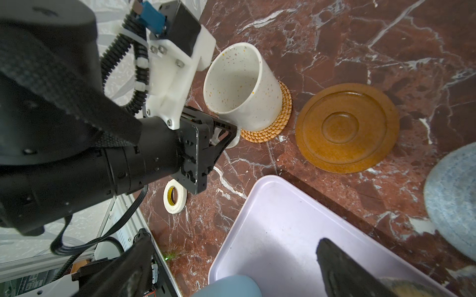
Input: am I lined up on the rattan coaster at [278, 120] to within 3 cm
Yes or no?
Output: No.
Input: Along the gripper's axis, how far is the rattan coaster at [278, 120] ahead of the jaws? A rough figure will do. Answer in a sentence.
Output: Projected onto the approach axis, the distance from the fingertips to the rattan coaster at [278, 120] comes to 20 cm.
